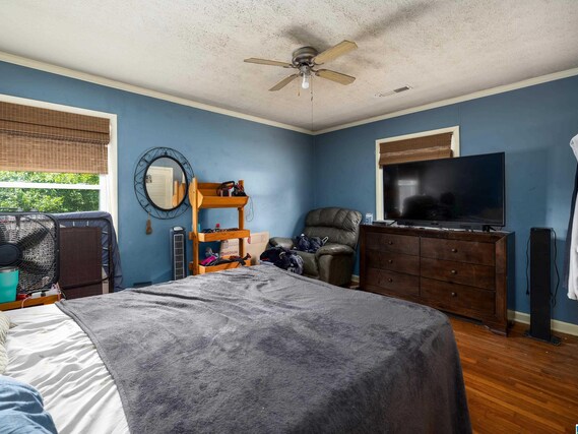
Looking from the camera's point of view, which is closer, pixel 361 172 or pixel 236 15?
pixel 236 15

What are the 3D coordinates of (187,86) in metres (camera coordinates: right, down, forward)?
(-1.12, -1.42, 3.07)

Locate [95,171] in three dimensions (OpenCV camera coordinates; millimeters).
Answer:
(-1961, -463, 2810)

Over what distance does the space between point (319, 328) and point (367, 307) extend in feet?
1.27

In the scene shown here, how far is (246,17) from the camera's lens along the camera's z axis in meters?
1.94

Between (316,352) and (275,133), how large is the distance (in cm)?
398

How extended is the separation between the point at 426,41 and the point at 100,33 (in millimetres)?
2494

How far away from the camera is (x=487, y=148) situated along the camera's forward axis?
3.40 m

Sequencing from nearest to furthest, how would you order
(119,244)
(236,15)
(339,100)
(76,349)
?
(76,349), (236,15), (119,244), (339,100)

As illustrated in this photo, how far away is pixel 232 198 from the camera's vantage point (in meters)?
3.45

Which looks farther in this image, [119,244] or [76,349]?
[119,244]

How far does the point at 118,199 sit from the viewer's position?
2948 millimetres

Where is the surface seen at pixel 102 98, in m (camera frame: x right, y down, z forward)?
(-1.91, -1.21, 2.83)

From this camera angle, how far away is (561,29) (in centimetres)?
219

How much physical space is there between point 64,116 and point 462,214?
420 cm

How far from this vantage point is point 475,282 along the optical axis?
9.89 feet

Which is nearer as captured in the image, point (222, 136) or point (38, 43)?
point (38, 43)

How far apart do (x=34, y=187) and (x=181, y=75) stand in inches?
68.2

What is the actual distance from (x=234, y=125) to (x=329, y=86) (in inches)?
59.3

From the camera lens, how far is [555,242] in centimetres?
300

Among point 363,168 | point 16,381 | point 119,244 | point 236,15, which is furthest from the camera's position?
point 363,168

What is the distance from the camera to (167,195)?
10.9 feet

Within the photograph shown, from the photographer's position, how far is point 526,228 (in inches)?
124
